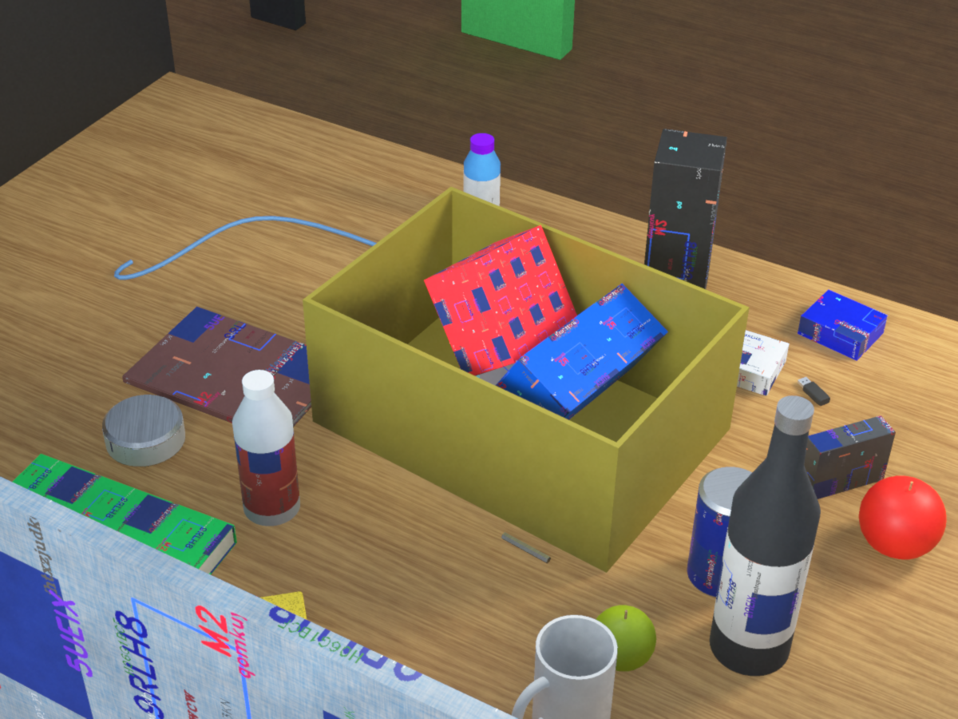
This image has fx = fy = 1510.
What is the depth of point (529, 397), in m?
1.487
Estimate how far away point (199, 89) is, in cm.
221.3
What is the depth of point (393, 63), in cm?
398.1
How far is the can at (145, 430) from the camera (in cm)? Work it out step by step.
Actual span ≈ 8.3 cm
Opposite edges: (104, 437), (183, 424)
Span in pixels = √((183 − 104)² + (437 − 424)²) = 80 px
Distance from the camera = focal length × actual span ÷ span in pixels = 1510 × 8.3 ÷ 80 = 156.7 cm
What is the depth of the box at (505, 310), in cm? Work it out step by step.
Actual span ≈ 11.3 cm
Opposite edges: (481, 250), (524, 354)
Span in pixels = √((524 − 481)² + (354 − 250)²) = 113 px
Distance from the camera = focal length × actual span ÷ span in pixels = 1510 × 11.3 ÷ 113 = 151.0 cm
